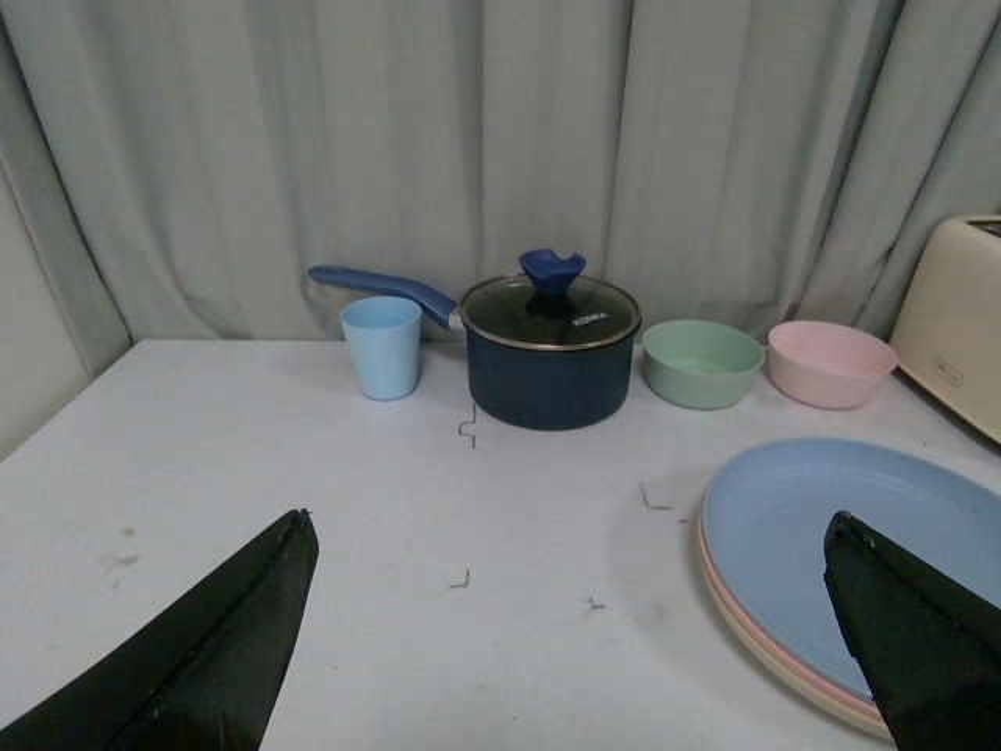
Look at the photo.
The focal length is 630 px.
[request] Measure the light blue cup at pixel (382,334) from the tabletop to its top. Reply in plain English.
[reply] It stands 8.3 cm high.
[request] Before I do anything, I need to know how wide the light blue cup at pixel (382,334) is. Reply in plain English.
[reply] I'd put it at 6.4 cm.
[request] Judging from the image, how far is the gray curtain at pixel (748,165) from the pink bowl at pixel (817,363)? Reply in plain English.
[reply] It comes to 22.5 cm.
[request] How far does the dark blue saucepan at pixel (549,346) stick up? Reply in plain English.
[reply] I'd say 13.2 cm.
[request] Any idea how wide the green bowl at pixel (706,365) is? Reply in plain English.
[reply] 10.9 cm
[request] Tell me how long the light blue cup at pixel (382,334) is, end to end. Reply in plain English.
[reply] Somewhere around 10.3 cm.
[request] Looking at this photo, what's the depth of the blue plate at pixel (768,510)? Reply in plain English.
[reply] About 45.6 cm.
